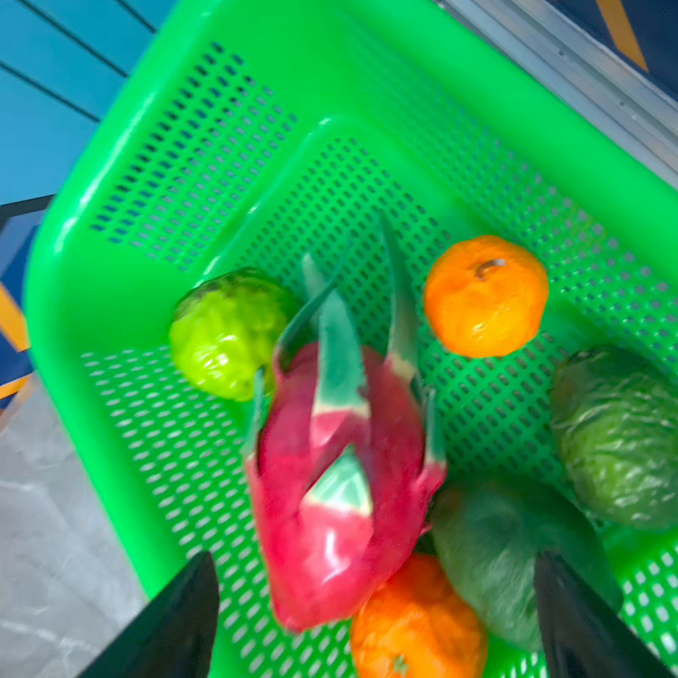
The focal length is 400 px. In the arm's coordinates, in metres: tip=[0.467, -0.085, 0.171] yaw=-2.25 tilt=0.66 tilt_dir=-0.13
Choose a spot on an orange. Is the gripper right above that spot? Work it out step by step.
Orange: at (487, 283)
Going straight down, the gripper lands at: (473, 455)
Gap right in the picture ≈ 0.015 m
Gap up in the picture ≈ 0.084 m
Picture right, in the arm's axes = (cos(yaw), sin(yaw)) = (cos(-2.25), sin(-2.25)) = (-0.628, -0.778)
Picture up, in the arm's axes = (-sin(yaw), cos(yaw)) = (0.778, -0.628)
Move = gap right × picture right + gap up × picture up = 0.015 × (-0.628, -0.778) + 0.084 × (0.778, -0.628) = (0.056, -0.064) m
Goal = tip + move = (0.467, -0.085) + (0.056, -0.064) = (0.523, -0.149) m
Length of the move = √(0.056² + (-0.064)²) = 0.085 m
Lined up (within 0.02 m)? 0.085 ≥ 0.02, so no
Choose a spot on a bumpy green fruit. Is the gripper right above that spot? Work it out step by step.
Bumpy green fruit: at (233, 316)
Going straight down, the gripper lands at: (473, 455)
Gap right in the picture ≈ -0.116 m
Gap up in the picture ≈ 0.075 m
Picture right, in the arm's axes = (cos(yaw), sin(yaw)) = (cos(-2.25), sin(-2.25)) = (-0.628, -0.778)
Picture up, in the arm's axes = (-sin(yaw), cos(yaw)) = (0.778, -0.628)
Move = gap right × picture right + gap up × picture up = -0.116 × (-0.628, -0.778) + 0.075 × (0.778, -0.628) = (0.131, 0.043) m
Goal = tip + move = (0.467, -0.085) + (0.131, 0.043) = (0.598, -0.042) m
Length of the move = √(0.131² + 0.043²) = 0.138 m
Lined up (within 0.02 m)? 0.138 ≥ 0.02, so no
